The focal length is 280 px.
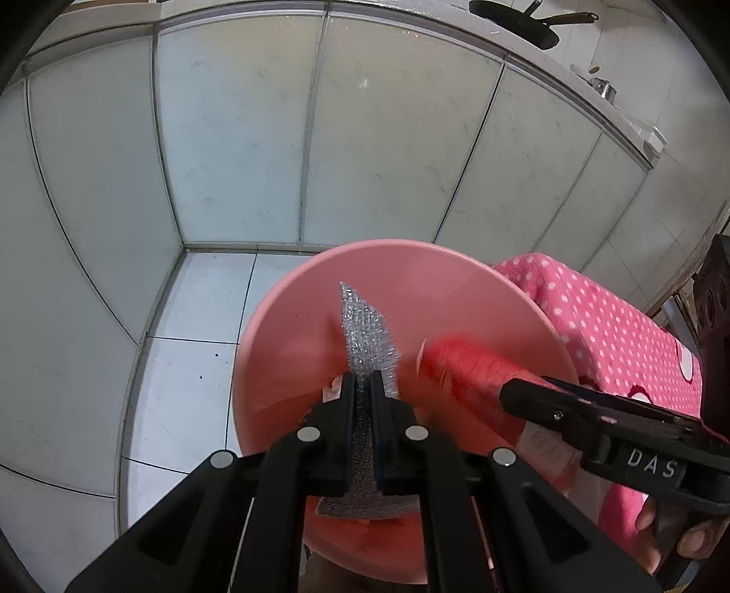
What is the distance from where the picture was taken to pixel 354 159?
23.26 inches

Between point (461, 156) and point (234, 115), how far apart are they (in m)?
0.539

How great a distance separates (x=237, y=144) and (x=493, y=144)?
2.010 ft

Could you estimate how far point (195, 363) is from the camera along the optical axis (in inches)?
22.73

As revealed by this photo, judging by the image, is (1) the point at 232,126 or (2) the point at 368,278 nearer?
(2) the point at 368,278

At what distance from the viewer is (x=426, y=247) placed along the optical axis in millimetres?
210

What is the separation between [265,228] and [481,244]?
658 millimetres

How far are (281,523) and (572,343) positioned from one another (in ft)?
0.746

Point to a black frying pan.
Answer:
(515, 18)

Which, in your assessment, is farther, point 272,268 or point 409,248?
point 272,268

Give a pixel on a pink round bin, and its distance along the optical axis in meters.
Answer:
[292, 329], 0.180 meters

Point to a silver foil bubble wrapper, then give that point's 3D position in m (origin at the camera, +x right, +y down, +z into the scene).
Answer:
(367, 329), at (0.002, 0.010, 0.148)

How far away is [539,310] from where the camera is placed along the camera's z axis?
7.40 inches

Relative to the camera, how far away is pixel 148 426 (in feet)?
1.500

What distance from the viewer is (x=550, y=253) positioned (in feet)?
2.856

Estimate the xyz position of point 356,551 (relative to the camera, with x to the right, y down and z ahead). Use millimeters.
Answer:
(-3, 109, 92)

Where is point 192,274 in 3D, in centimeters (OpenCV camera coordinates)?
(-50.5, -10.4, 72.0)

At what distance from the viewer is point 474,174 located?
631mm

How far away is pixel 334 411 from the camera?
93mm

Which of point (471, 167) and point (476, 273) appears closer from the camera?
point (476, 273)
